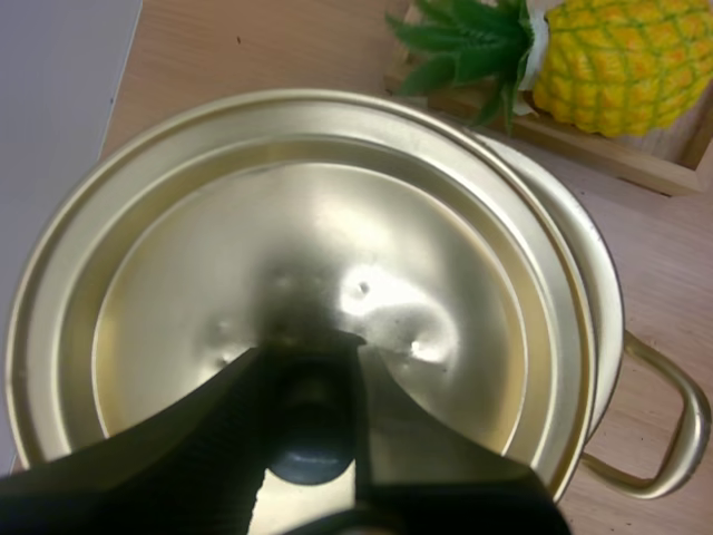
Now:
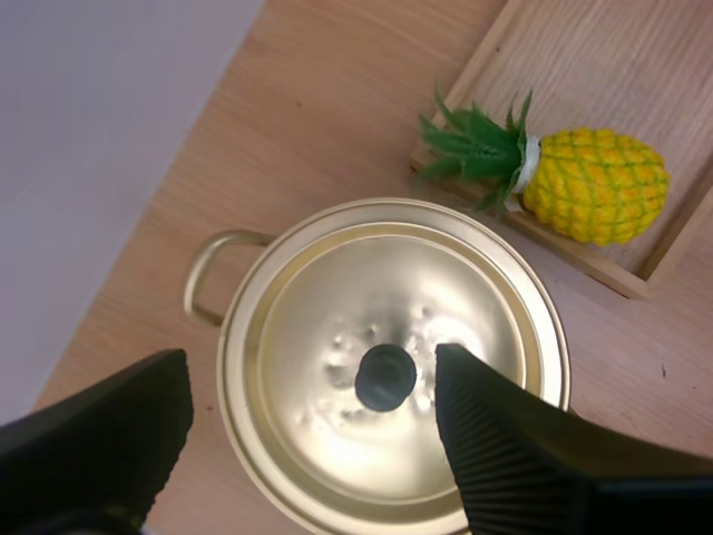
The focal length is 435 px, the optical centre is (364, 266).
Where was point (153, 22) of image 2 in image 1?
out of view
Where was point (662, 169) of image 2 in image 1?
[710, 17]
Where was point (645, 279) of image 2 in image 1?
[693, 167]
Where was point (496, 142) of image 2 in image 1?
[491, 25]
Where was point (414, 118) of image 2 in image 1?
[382, 24]
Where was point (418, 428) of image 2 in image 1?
hidden
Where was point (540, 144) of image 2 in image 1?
[547, 18]
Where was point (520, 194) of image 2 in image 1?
[528, 91]
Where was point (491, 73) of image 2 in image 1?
out of view
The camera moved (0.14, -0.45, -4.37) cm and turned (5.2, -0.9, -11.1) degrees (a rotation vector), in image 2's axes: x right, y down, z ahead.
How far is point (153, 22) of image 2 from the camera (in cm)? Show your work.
Match in image 1: out of view, so can't triangulate
Depth by eye ≈ 30.9 cm
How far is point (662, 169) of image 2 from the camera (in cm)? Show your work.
Match in image 1: (710, 17)
Lens distortion: small
Corrected for the turn = (710, 17) rotated by (-5.2, 0.9, 11.1) degrees = (744, 132)
Disparity in x = 744 - 662 = 82 px
Pixels from centre = 744 - 364 = 380 px
Depth = (focal length · move right - pixels from centre · move ahead) / disparity = (435 · 0.14 - 380 · (-4.37)) / 82 = (60.9 - (-1660.6)) / 82 = 1721.5 / 82 = 21.0 cm
